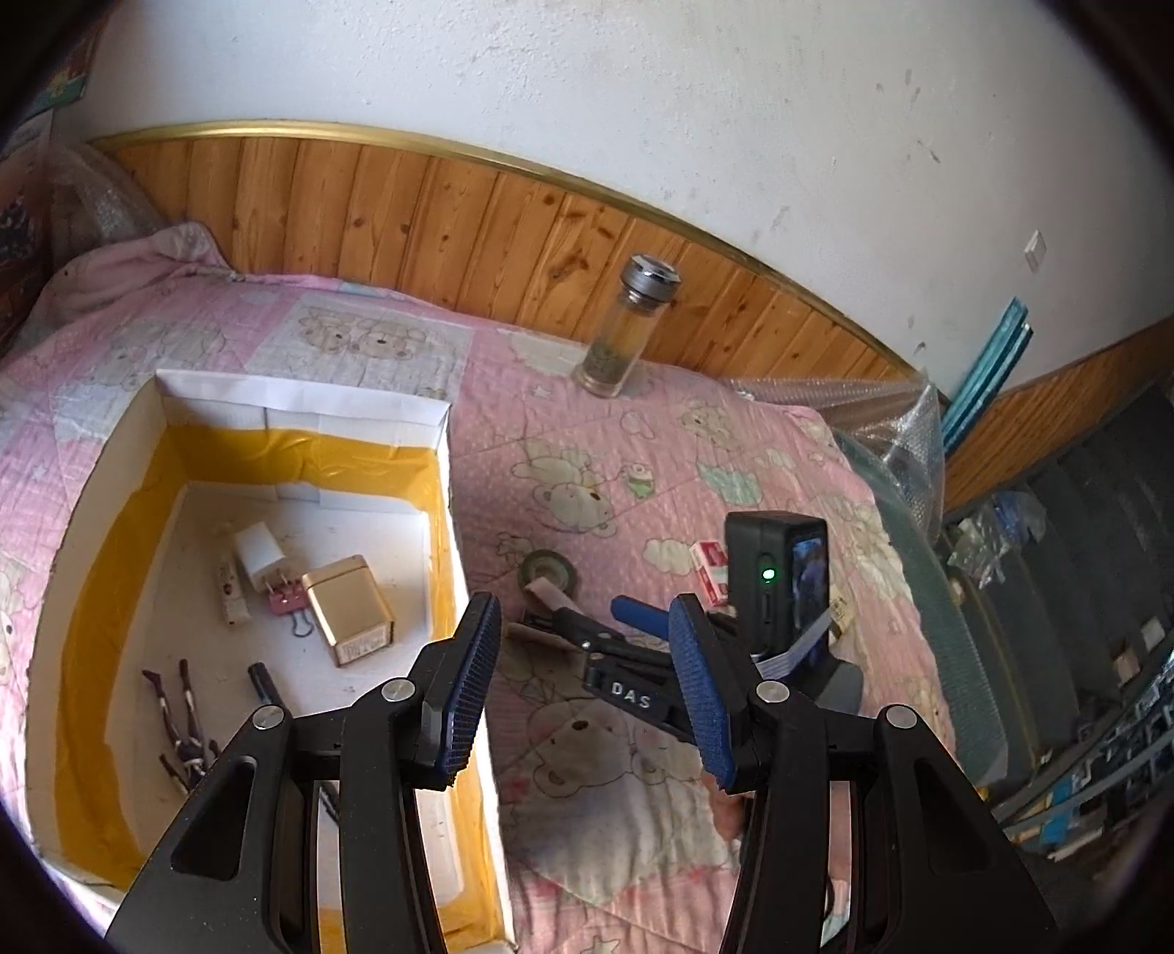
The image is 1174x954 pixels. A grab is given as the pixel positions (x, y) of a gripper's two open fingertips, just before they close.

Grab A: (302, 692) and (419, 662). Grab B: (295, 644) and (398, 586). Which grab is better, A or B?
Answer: B

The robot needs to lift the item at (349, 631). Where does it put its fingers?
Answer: [[304, 636], [392, 599]]

